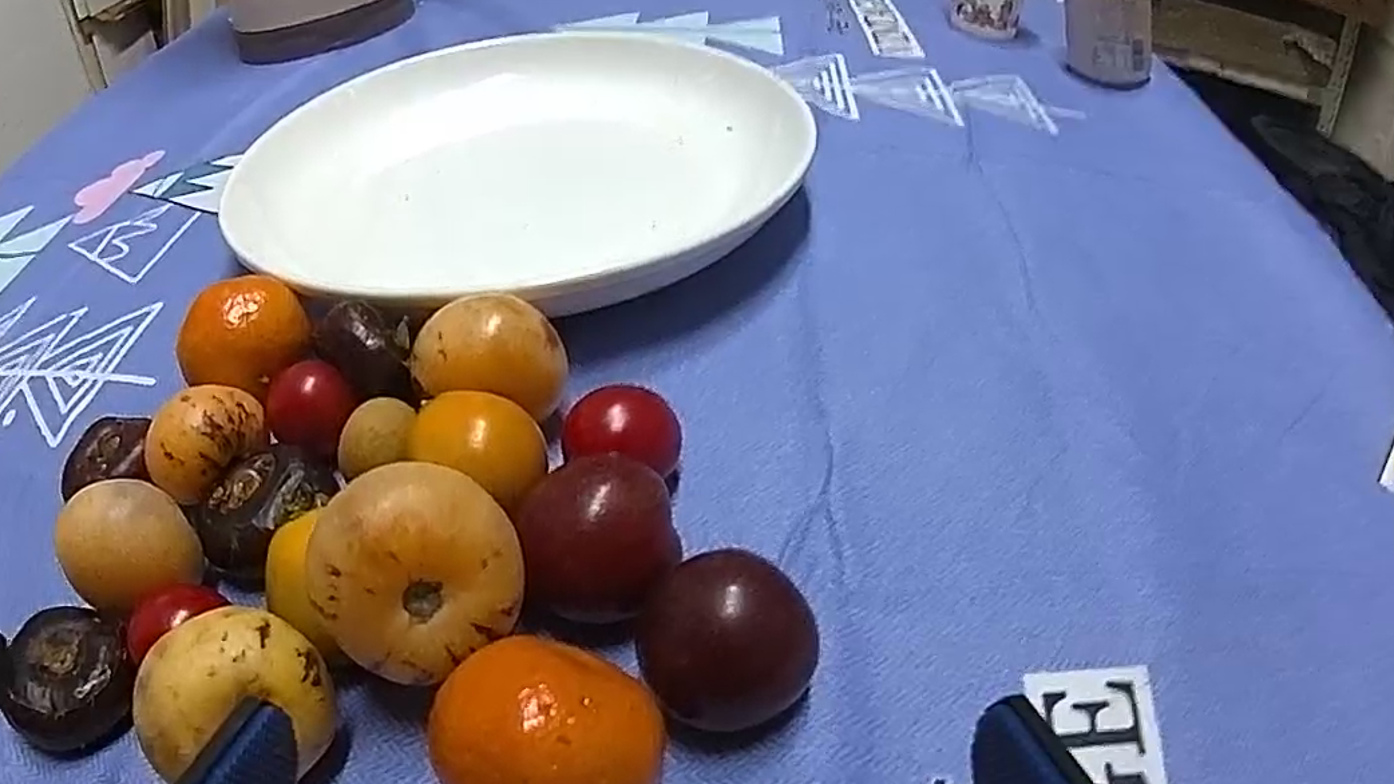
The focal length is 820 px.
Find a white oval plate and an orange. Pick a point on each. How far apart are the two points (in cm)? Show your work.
White oval plate: at (573, 173), depth ≈ 35.5 cm
Orange: at (543, 740), depth ≈ 14.3 cm
Offset in the image plane ≈ 18.6 cm
Depth offset = 35.5 − 14.3 = 21.2 cm
Distance = √(offset in the image plane² + depth offset²) = √(18.6² + 21.2²) = 28.2 cm
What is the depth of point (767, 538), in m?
0.220
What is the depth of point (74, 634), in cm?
18.1
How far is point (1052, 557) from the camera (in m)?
0.207
